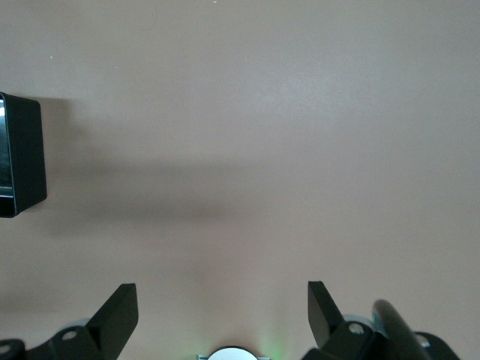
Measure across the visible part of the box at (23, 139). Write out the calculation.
Actual size ~ 22.2 cm
Edges: (23, 97), (23, 210)
Size in the image = 210 - 97 = 113 px
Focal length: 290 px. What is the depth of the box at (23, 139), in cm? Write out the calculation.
Depth = focal length * actual size / size in the image = 290 * 22.2 / 113 = 57.0 cm
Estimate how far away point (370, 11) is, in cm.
55.9
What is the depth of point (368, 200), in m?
0.632
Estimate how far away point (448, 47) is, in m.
0.566
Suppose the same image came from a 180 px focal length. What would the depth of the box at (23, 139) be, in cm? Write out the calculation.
Depth = focal length * actual size / size in the image = 180 * 22.2 / 113 = 35.4 cm
